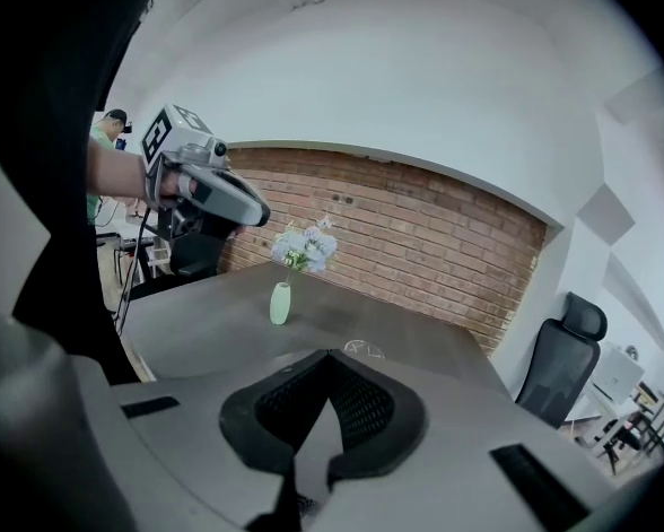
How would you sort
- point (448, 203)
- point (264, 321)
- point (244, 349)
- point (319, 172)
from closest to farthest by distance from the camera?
1. point (244, 349)
2. point (264, 321)
3. point (448, 203)
4. point (319, 172)

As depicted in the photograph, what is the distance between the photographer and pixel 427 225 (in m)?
0.72

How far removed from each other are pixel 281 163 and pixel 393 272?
0.87 meters

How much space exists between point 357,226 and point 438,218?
0.39 meters

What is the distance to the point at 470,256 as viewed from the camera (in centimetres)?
68.0

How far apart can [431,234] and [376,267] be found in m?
0.31

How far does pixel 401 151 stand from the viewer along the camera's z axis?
1.919ft

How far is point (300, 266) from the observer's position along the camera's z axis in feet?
1.26

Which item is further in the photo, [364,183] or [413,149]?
[364,183]

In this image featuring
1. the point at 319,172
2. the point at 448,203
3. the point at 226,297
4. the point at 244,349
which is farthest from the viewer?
the point at 319,172

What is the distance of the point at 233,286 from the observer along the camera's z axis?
619 mm

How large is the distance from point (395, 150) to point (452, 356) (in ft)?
2.70

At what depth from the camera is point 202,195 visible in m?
0.14

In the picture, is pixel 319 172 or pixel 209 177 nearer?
pixel 209 177

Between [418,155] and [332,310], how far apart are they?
708mm

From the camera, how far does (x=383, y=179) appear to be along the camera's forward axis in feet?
2.45

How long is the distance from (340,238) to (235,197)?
2.431 ft

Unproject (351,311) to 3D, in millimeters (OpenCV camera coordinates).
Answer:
(80, 184, 679)

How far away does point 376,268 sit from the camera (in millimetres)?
838

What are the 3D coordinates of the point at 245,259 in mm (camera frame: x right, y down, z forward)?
(-585, -46, 1086)

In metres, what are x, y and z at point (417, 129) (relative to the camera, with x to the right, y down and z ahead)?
(0.344, -0.555, 0.540)

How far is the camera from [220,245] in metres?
1.01

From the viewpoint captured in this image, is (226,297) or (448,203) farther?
(448,203)
